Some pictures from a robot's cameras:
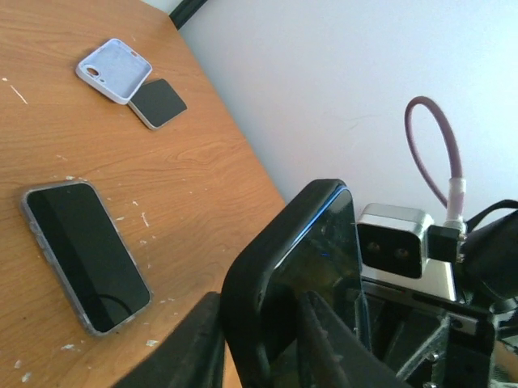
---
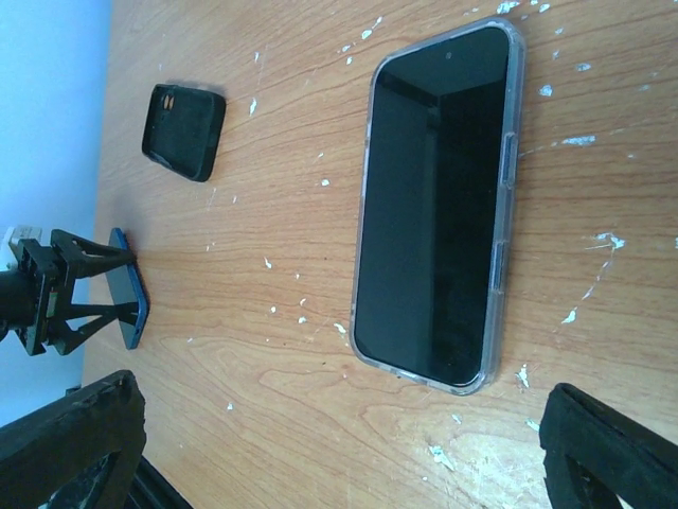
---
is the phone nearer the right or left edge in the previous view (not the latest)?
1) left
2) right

1

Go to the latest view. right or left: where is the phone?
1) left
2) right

2

